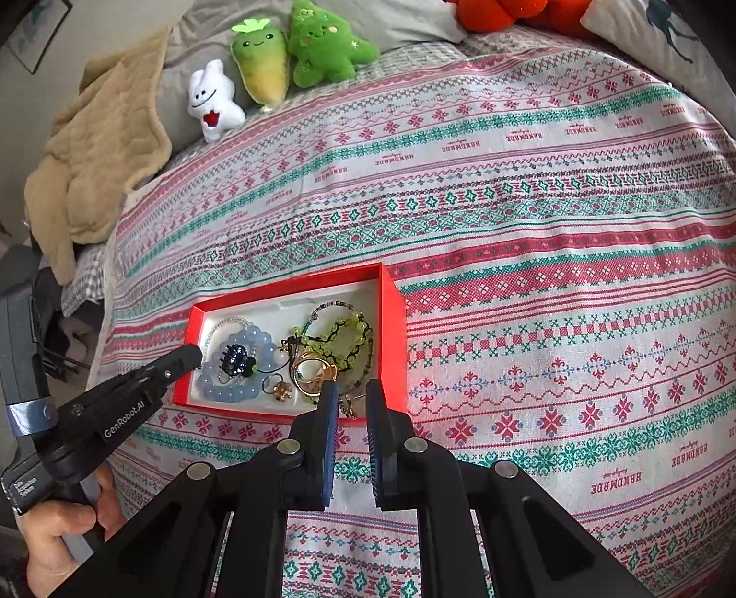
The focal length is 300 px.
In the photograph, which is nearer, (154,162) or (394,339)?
(394,339)

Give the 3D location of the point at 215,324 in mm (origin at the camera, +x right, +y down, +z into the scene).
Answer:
(-137, 22, 240)

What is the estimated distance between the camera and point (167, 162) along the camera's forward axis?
24.23 inches

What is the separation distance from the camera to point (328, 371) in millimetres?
181

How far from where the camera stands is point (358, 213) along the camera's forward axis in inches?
10.68

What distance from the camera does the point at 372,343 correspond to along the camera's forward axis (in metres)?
0.17

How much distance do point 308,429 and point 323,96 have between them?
444 mm

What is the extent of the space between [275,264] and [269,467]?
0.792 feet

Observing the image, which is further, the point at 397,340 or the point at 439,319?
the point at 439,319

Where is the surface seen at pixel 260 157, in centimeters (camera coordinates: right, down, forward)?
(-14.8, -20.1, 36.2)

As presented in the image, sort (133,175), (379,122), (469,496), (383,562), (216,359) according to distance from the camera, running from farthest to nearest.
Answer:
(133,175)
(379,122)
(216,359)
(383,562)
(469,496)

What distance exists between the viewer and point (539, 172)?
228 mm

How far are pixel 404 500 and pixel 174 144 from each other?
88.4 centimetres

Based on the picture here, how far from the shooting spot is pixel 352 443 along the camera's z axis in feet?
0.62

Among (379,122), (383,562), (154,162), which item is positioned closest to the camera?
(383,562)

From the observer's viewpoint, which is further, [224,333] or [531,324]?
[224,333]

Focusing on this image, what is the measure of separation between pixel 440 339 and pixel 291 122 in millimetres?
354

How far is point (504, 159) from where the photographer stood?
0.25 meters

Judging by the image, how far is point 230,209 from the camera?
14.61 inches

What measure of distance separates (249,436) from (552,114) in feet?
1.45

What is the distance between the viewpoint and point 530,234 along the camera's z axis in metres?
0.20

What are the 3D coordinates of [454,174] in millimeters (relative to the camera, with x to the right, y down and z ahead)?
(85, -123, 262)

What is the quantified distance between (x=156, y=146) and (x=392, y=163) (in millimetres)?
699
